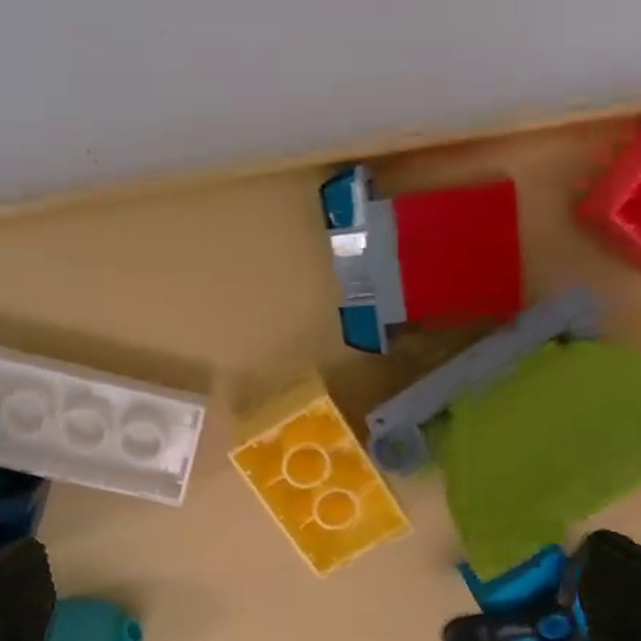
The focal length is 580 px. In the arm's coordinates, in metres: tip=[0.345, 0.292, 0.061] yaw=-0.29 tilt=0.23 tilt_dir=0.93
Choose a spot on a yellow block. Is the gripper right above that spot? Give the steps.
Yellow block: at (322, 489)
Where the gripper would land: (299, 426)
Offset right in the image ~ 0.007 m
Offset up in the image ~ -0.020 m
Image right, in the arm's axes = (cos(yaw), sin(yaw)) = (cos(-0.29), sin(-0.29)) = (0.958, -0.286)
Image up, in the arm's axes = (-sin(yaw), cos(yaw)) = (0.286, 0.958)
Move = offset right * image right + offset up * image up = 0.007 * (0.958, -0.286) + (-0.020) * (0.286, 0.958) = (0.001, -0.021) m
Target = tip + move = (0.345, 0.292) + (0.001, -0.021) = (0.346, 0.271) m
Length of the move = sqrt(0.001**2 + (-0.021)**2) = 0.021 m
Lined up (within 0.02 m)? 0.021 >= 0.02, so no
